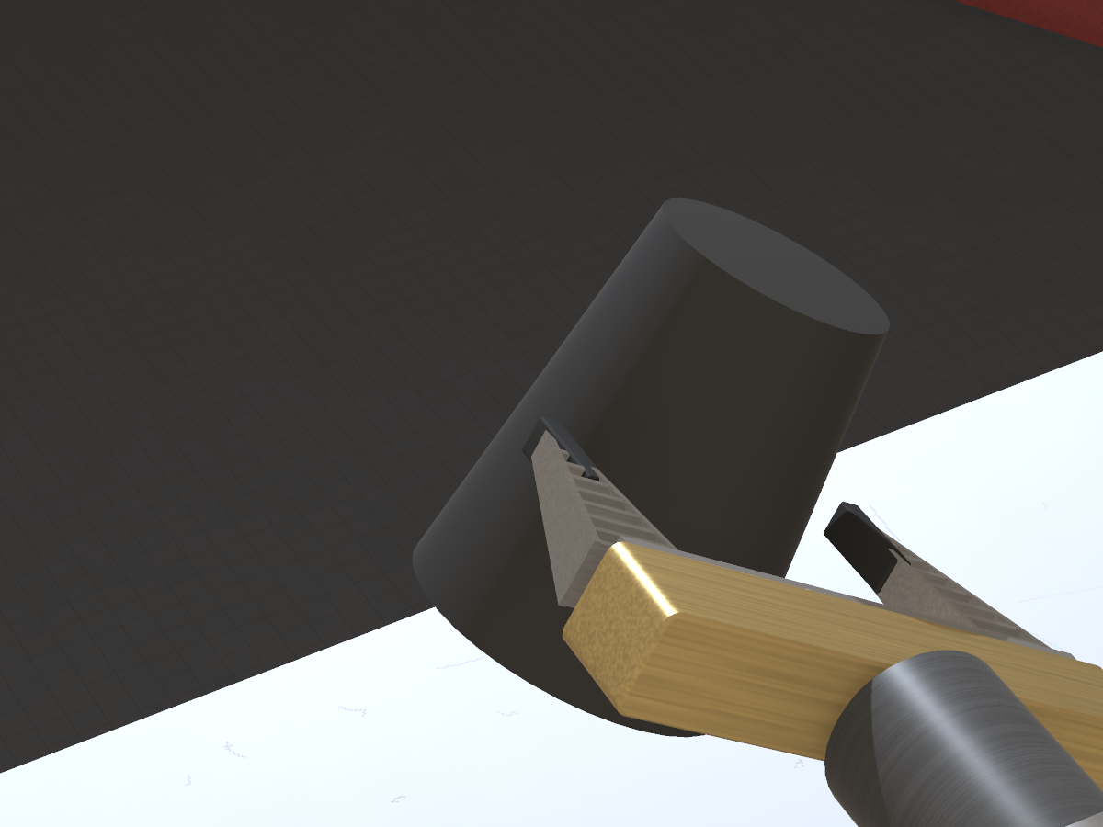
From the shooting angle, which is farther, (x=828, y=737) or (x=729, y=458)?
(x=729, y=458)

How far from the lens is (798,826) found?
1122 mm

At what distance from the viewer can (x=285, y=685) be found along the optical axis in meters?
1.195

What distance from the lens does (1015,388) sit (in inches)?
51.20

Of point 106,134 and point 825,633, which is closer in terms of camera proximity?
point 825,633

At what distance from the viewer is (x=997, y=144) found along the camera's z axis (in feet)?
9.714

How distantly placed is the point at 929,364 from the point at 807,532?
149.3 cm

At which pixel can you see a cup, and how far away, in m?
(675, 421), 0.782 m

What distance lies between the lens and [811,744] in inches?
28.47

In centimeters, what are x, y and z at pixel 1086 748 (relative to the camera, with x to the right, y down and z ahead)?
(11.6, 7.2, 75.9)

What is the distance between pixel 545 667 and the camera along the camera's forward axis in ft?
2.603

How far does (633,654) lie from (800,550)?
0.543m

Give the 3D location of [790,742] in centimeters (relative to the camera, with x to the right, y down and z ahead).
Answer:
(4.9, 6.8, 72.0)

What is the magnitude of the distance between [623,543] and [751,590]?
3.1cm

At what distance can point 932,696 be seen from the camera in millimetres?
708

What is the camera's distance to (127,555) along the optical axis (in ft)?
8.522

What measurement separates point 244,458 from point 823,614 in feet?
6.480

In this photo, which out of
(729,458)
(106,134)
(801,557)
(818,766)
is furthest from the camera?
(106,134)
